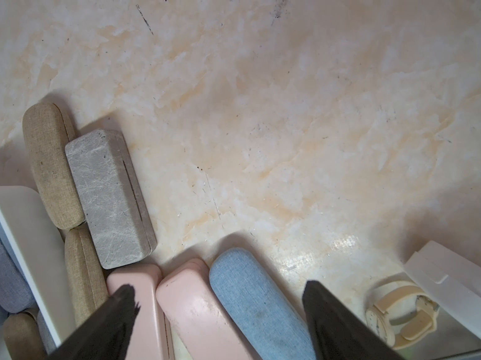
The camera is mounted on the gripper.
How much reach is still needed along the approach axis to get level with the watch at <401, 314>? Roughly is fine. 0.08 metres forward.
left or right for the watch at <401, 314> right
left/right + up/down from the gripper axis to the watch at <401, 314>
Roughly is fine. 0.20 metres right / 0.14 metres down.
